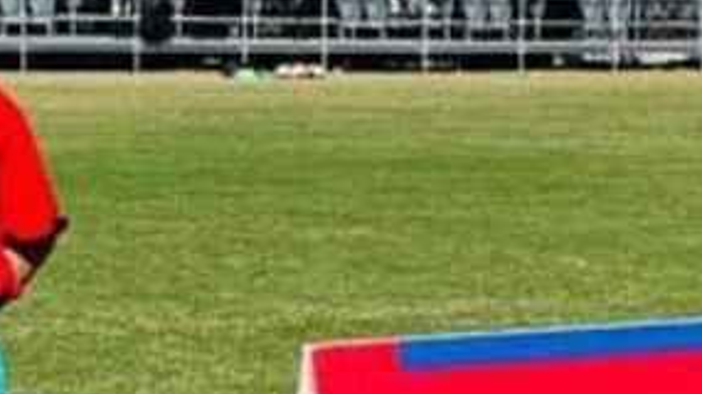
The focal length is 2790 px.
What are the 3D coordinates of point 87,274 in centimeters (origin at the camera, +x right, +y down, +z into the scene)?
(-130, 38, 1379)

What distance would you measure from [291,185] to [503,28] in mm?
30563

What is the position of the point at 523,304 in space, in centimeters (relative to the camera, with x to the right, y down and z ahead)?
(78, 48, 1262)

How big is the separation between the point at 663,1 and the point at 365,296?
4104 cm

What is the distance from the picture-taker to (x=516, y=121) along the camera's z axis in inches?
1200

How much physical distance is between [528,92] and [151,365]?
29.4m

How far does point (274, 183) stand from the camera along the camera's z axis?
20510 mm

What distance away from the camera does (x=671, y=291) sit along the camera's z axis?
518 inches

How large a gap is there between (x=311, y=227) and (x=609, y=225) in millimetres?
1839

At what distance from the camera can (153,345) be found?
11006mm

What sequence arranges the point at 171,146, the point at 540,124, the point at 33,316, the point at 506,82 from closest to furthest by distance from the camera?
1. the point at 33,316
2. the point at 171,146
3. the point at 540,124
4. the point at 506,82

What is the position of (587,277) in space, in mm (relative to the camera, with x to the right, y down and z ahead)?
(1168, 396, 13858)

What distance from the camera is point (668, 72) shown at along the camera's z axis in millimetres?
50723

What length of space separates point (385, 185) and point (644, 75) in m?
28.5

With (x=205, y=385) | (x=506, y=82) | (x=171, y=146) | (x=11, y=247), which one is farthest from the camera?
(x=506, y=82)

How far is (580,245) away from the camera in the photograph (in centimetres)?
1566

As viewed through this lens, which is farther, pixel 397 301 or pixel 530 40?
pixel 530 40

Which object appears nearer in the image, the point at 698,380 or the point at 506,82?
the point at 698,380

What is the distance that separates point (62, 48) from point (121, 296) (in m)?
32.3

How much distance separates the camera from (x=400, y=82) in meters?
42.7

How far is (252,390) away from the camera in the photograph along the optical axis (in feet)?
31.9

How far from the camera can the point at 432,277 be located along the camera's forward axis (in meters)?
13.9

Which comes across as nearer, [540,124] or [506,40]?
[540,124]
